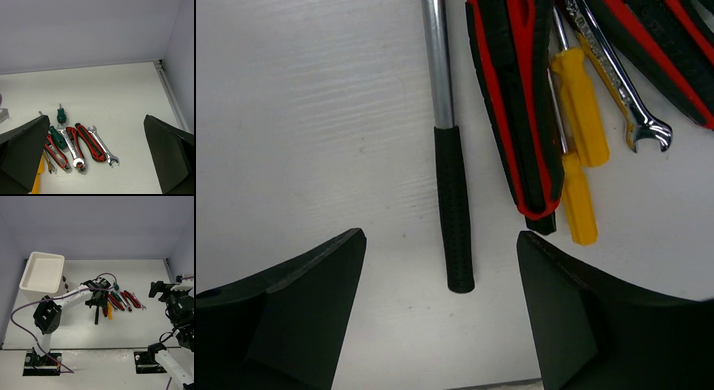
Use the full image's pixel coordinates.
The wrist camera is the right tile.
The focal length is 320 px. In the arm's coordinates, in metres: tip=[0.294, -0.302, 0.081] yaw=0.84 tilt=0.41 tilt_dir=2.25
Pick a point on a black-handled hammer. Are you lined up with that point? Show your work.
Black-handled hammer: at (453, 211)
Where the gripper would land: (436, 189)
Gap right in the image: about 0.010 m
Gap up in the image: about -0.015 m
Image right, in the arm's axes = (cos(yaw), sin(yaw)) = (cos(0.84), sin(0.84)) = (0.667, 0.745)
Image up, in the arm's axes = (-sin(yaw), cos(yaw)) = (-0.745, 0.667)
Move = gap right * image right + gap up * image up = 0.010 * (0.667, 0.745) + (-0.015) * (-0.745, 0.667) = (0.018, -0.003) m
Goal = tip + move = (0.294, -0.302) + (0.018, -0.003) = (0.312, -0.305) m
Length of the move = sqrt(0.018^2 + (-0.003)^2) = 0.018 m
Lined up (within 0.02 m)? 0.018 < 0.02, so yes
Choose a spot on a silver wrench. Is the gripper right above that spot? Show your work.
Silver wrench: at (625, 89)
Where the gripper would land: (436, 189)
Gap right in the image: about 0.101 m
Gap up in the image: about 0.060 m
Image right, in the arm's axes = (cos(yaw), sin(yaw)) = (cos(0.84), sin(0.84)) = (0.667, 0.745)
Image up, in the arm's axes = (-sin(yaw), cos(yaw)) = (-0.745, 0.667)
Move = gap right * image right + gap up * image up = 0.101 * (0.667, 0.745) + 0.060 * (-0.745, 0.667) = (0.023, 0.115) m
Goal = tip + move = (0.294, -0.302) + (0.023, 0.115) = (0.317, -0.187) m
Length of the move = sqrt(0.023^2 + 0.115^2) = 0.117 m
Lined up (within 0.02 m)? 0.117 >= 0.02, so no
